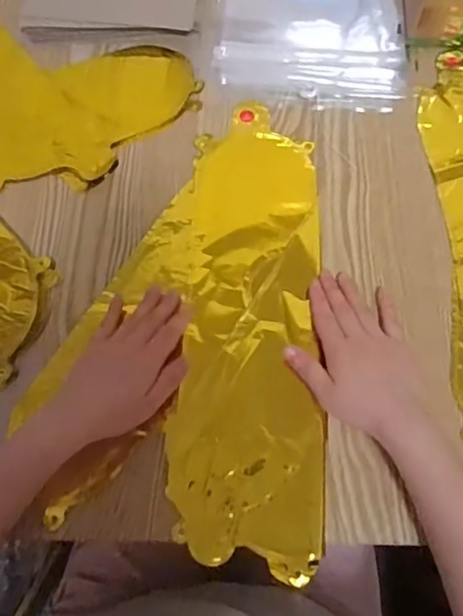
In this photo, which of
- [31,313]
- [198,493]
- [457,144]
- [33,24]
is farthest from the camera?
[33,24]

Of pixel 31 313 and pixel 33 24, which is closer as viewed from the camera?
pixel 31 313

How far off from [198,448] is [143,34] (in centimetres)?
45.6

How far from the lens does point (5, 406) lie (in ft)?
1.577

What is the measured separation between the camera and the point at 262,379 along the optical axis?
495mm

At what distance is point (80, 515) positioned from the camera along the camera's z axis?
46.8 cm

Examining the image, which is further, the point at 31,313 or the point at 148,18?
the point at 148,18

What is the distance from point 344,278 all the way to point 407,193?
0.118 meters

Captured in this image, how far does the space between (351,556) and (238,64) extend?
52.9 cm

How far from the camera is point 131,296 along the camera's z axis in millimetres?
525

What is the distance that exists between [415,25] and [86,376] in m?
0.496

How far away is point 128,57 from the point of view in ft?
2.045

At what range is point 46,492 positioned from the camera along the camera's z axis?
1.534ft

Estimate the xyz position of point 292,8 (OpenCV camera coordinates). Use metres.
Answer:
(0.071, -0.350, 0.647)

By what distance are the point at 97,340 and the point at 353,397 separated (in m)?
0.222

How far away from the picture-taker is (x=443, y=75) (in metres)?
0.605

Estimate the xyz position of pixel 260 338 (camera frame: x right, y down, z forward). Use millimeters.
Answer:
(26, 27, 511)

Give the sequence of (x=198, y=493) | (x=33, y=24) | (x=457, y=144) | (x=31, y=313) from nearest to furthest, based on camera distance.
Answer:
(x=198, y=493), (x=31, y=313), (x=457, y=144), (x=33, y=24)

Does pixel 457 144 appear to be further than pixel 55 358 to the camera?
Yes

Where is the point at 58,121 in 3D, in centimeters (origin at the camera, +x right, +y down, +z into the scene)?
(-18.2, -19.7, 59.2)

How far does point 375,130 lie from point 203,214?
20.3 centimetres

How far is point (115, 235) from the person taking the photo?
0.549 metres

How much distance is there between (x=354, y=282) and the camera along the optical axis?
525mm
